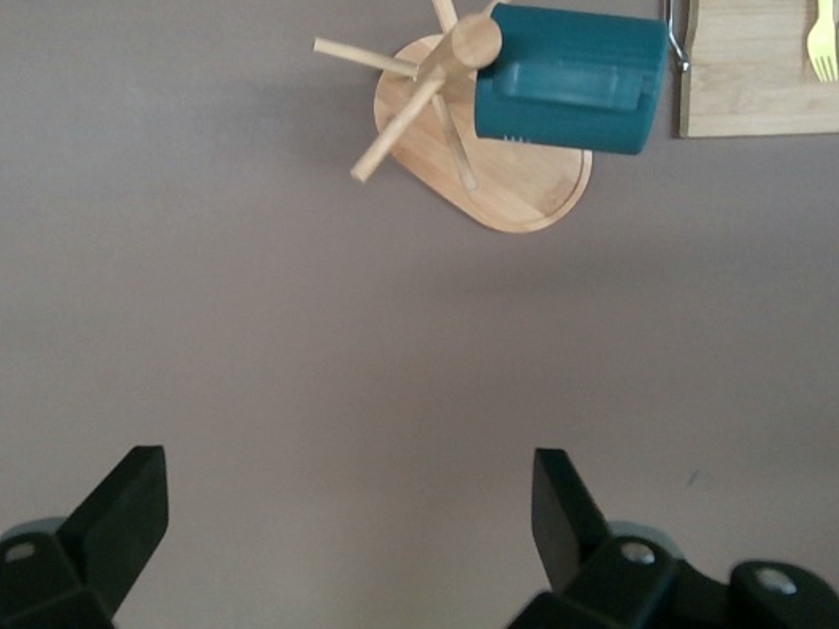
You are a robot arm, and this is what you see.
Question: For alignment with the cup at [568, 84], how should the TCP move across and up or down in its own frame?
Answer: right by 102 mm, up by 133 mm

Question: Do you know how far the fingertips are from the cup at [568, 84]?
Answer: about 235 mm

